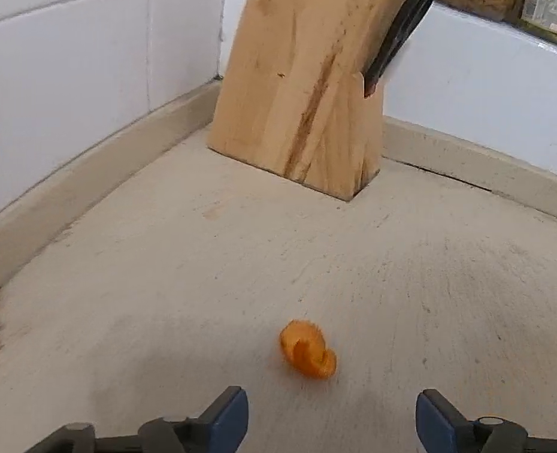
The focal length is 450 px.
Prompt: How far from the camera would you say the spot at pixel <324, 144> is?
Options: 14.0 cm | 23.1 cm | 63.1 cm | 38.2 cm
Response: 38.2 cm

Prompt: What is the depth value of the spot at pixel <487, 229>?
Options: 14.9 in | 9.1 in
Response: 14.9 in

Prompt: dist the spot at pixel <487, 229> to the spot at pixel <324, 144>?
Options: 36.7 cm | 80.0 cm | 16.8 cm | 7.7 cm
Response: 16.8 cm

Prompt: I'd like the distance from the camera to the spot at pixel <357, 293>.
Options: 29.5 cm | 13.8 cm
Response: 29.5 cm

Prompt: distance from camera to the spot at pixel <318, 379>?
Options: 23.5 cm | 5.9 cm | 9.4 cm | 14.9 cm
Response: 23.5 cm

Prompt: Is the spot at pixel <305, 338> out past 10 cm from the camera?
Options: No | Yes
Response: Yes

